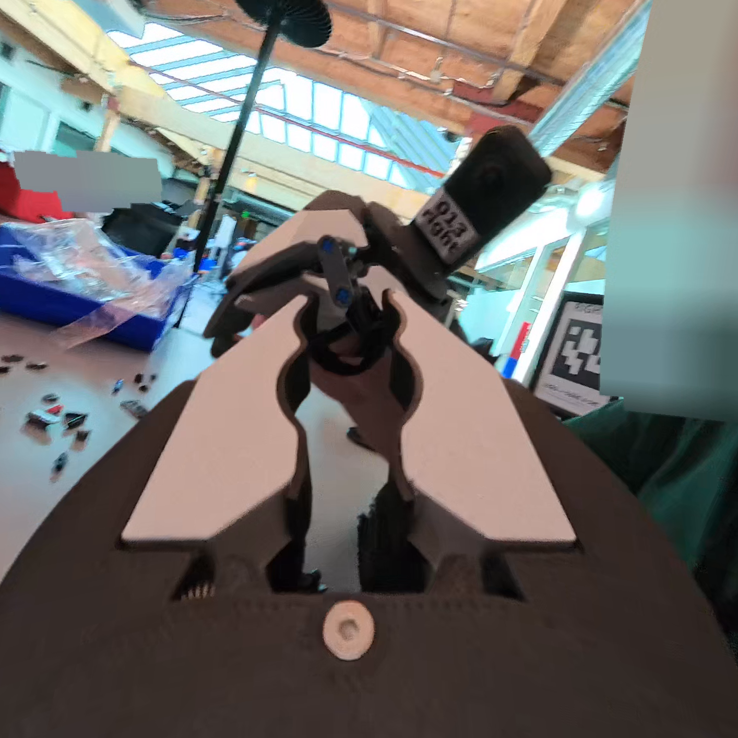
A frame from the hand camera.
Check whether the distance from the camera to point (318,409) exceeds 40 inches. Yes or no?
No.
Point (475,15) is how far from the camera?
Approx. 127.1 inches.
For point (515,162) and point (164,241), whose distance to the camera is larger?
Point (164,241).
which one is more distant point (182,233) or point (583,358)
Point (182,233).
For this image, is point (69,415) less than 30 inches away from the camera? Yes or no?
Yes.
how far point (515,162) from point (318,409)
Approx. 18.1 inches.
